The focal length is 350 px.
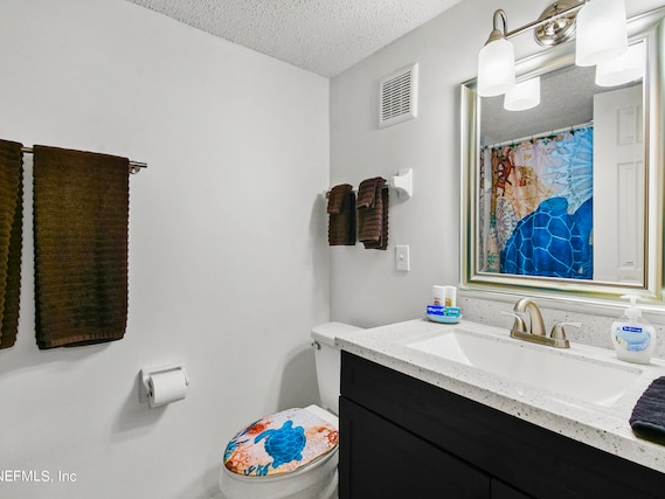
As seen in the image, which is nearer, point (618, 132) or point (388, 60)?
point (618, 132)

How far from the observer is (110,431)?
135cm

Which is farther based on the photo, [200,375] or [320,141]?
[320,141]

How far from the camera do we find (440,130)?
1.49m

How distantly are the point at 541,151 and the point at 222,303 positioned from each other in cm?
143

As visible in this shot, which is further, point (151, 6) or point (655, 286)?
point (151, 6)

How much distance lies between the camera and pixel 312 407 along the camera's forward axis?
1.62 metres

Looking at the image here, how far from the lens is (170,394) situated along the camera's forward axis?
1.38m

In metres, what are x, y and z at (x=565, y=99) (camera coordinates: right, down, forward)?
(0.74, -0.47, 1.14)

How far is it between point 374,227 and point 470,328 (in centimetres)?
62

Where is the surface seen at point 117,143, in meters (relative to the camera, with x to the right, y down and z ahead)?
(-0.86, -0.43, 1.38)

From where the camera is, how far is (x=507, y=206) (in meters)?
1.30

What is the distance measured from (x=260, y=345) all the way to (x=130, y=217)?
33.7 inches

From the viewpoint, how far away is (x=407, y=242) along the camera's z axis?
1.63m

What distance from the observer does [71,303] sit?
1205mm

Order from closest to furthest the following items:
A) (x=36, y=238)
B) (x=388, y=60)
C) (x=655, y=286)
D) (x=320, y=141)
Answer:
(x=655, y=286), (x=36, y=238), (x=388, y=60), (x=320, y=141)

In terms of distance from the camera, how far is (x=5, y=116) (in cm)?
117

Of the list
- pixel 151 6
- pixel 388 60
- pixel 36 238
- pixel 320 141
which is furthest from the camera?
pixel 320 141

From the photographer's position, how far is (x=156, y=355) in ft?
4.79

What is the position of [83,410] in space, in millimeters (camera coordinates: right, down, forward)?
(-943, 610, 1297)

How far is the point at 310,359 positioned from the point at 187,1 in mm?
1787

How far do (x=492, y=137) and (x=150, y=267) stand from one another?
4.77ft

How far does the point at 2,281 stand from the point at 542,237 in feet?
5.74
